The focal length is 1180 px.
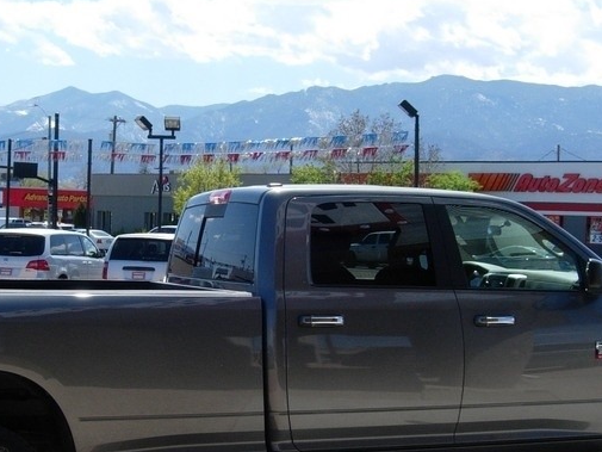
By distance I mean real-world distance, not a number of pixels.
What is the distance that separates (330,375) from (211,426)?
0.71 metres

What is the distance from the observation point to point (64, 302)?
587 cm

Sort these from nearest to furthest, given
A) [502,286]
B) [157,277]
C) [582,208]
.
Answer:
1. [502,286]
2. [157,277]
3. [582,208]

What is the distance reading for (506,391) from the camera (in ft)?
22.6

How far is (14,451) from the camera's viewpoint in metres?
5.74

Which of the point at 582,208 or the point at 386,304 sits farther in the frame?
the point at 582,208

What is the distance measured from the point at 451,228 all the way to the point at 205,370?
1804 mm

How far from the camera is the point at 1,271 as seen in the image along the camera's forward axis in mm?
26380

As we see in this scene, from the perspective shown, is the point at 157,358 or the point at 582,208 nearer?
the point at 157,358

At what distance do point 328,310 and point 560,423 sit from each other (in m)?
1.69

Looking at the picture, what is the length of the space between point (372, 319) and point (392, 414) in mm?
546

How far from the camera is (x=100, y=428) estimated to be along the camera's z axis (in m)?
5.94

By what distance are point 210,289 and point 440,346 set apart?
135 centimetres

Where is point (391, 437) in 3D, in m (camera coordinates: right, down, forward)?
(0.51, 1.18, 6.60)

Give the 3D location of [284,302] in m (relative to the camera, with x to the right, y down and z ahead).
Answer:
(-0.09, 0.41, 6.36)

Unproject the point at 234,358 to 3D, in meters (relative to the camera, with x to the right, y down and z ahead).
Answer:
(-0.35, 0.69, 6.18)

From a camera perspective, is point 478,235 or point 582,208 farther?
point 582,208

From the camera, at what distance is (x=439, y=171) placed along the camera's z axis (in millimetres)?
61433

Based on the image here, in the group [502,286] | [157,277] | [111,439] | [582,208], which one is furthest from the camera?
[582,208]

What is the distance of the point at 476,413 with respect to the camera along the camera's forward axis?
22.4 ft

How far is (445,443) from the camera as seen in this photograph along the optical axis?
6749 millimetres

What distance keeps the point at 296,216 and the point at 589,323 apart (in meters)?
1.92

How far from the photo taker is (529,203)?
2685 inches
